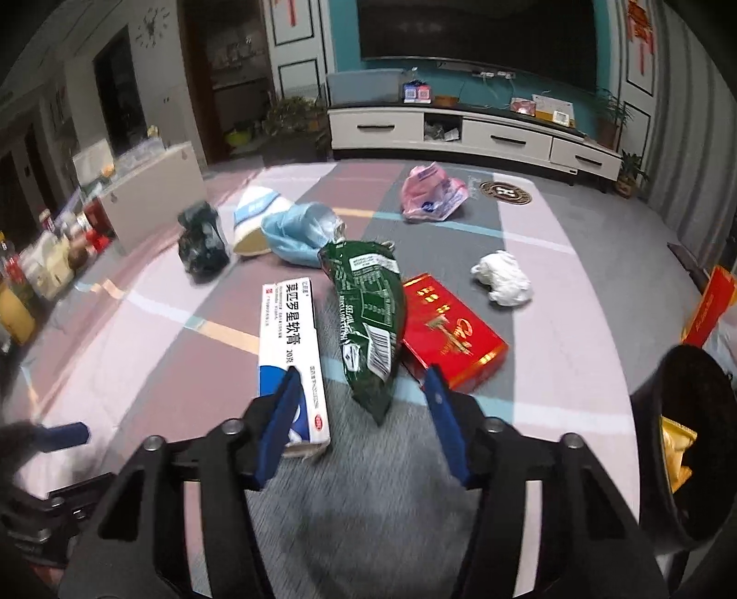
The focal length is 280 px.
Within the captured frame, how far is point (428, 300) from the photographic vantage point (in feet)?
0.636

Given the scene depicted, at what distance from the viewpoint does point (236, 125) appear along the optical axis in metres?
2.421

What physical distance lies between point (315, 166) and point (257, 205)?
0.211 m

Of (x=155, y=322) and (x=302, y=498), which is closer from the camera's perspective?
(x=302, y=498)

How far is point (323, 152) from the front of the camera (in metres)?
1.606

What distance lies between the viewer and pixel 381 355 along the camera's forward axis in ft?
0.464

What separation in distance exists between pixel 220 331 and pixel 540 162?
1.914m

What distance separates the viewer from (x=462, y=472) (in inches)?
2.51

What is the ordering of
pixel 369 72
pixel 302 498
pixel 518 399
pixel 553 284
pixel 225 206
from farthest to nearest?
pixel 369 72, pixel 225 206, pixel 553 284, pixel 518 399, pixel 302 498

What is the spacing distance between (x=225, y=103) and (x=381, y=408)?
327.1 centimetres

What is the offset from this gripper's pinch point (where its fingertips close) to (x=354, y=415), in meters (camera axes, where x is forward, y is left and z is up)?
(0.035, 0.008, -0.034)

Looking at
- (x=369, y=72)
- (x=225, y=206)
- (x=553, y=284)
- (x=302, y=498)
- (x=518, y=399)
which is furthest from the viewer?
(x=369, y=72)

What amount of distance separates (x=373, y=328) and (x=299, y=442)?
0.073 m

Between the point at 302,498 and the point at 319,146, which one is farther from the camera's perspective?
the point at 319,146

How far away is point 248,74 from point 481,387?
3555mm

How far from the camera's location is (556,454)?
6.0 centimetres

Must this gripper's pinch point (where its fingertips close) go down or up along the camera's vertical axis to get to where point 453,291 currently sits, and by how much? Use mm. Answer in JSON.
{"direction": "up", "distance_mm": 44}

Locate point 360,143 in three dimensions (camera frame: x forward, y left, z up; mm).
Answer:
(1596, 32, 987)

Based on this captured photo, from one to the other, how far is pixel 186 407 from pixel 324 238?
0.628 feet

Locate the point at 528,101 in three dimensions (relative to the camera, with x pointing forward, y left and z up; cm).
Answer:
(128.7, -106.8, 130.4)

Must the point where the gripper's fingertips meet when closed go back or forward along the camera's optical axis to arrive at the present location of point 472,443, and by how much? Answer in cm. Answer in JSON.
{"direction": "back", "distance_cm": 5.9}

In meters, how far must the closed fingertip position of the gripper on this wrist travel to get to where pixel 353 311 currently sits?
0.041

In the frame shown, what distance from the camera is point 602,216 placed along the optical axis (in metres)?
1.099

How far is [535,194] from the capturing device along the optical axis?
0.358 metres

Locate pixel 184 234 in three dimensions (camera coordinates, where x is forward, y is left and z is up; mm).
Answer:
(249, 191, 69)

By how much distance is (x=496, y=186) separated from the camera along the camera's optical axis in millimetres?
373

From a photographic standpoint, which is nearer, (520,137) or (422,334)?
(422,334)
